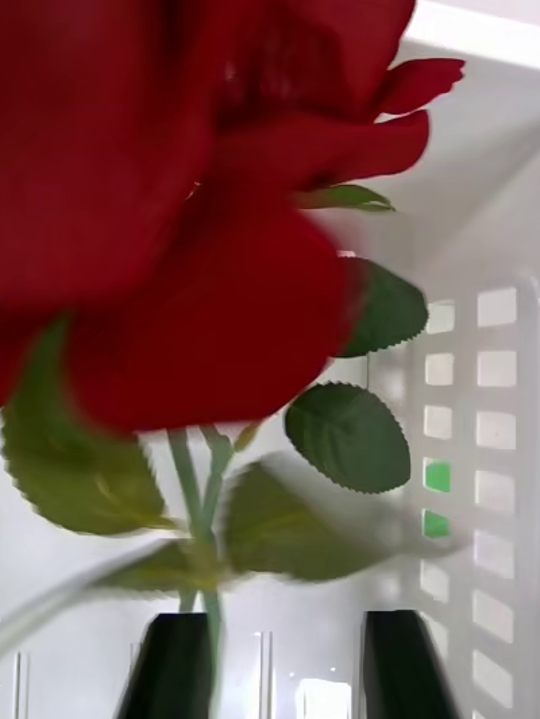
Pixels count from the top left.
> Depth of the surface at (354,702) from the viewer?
257 millimeters
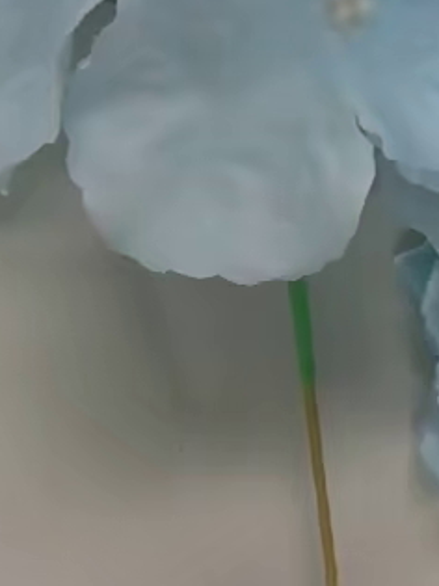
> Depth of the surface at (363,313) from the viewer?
196 millimeters
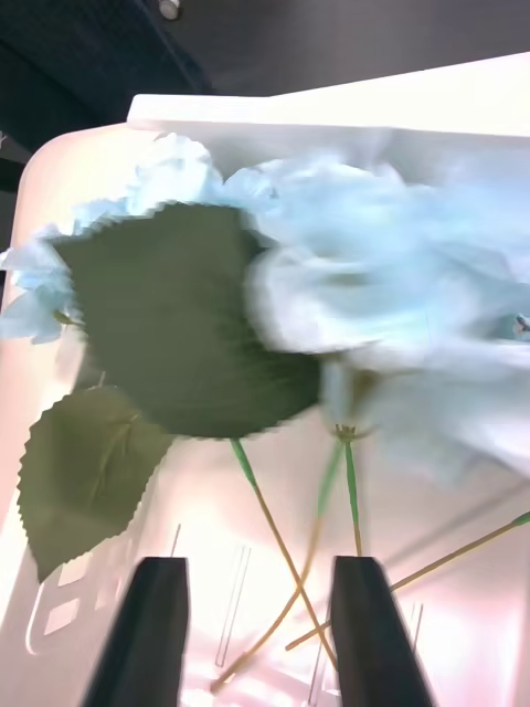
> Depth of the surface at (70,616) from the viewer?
249 millimeters
